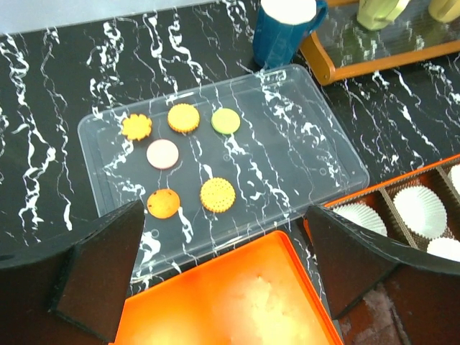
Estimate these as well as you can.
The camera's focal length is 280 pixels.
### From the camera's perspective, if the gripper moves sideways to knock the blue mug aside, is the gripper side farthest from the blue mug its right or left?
left

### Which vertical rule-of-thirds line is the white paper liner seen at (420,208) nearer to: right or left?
right

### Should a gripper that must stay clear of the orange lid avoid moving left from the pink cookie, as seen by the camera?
no

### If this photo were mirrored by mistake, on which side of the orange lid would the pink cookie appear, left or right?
right

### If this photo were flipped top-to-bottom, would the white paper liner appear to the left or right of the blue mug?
right

